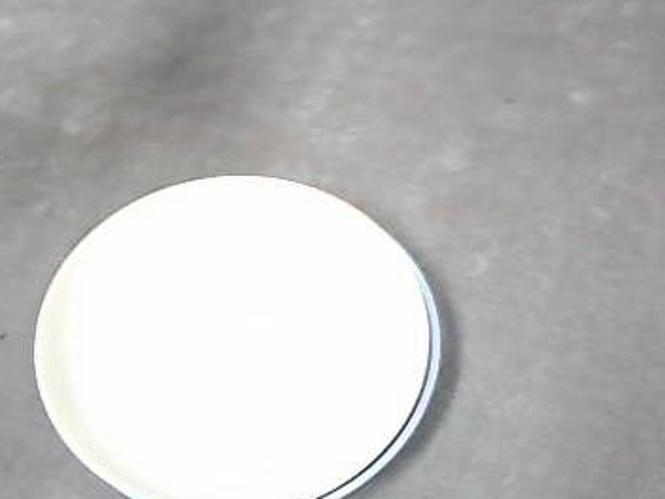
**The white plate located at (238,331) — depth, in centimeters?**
About 47.3 centimeters.

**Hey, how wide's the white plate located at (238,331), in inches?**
About 7.9 inches.

